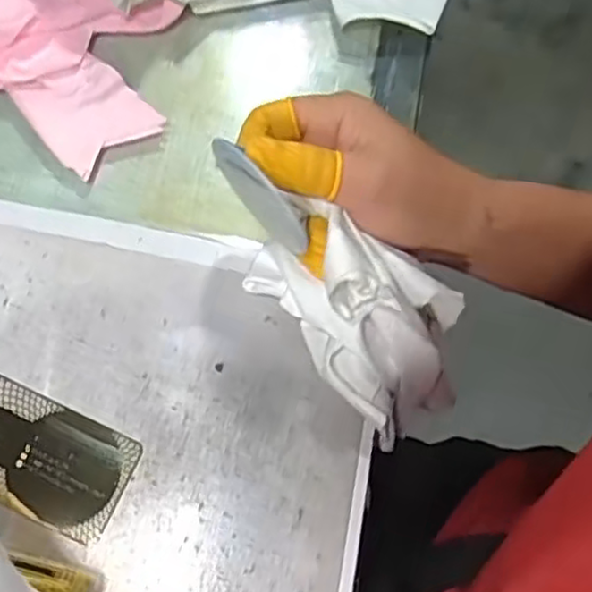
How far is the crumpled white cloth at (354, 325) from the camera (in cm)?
32.2
